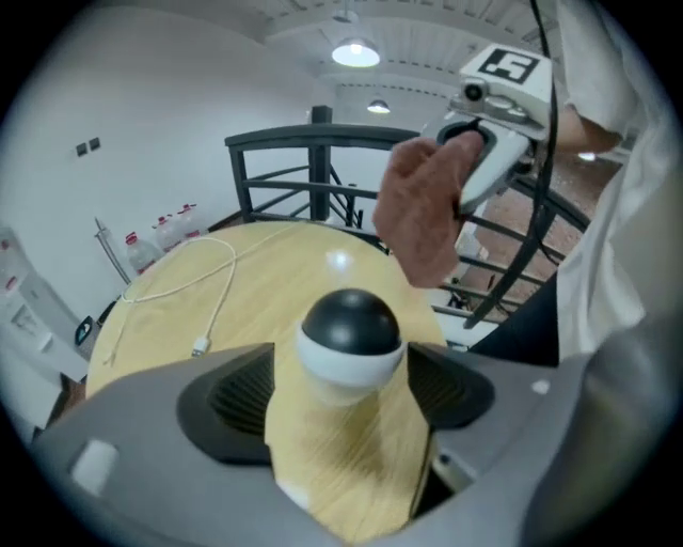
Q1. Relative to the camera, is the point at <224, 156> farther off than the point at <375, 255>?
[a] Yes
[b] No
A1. [a] Yes

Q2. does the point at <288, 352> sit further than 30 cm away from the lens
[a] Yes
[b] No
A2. [b] No

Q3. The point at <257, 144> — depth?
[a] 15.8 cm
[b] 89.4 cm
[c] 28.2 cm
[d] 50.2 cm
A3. [d] 50.2 cm

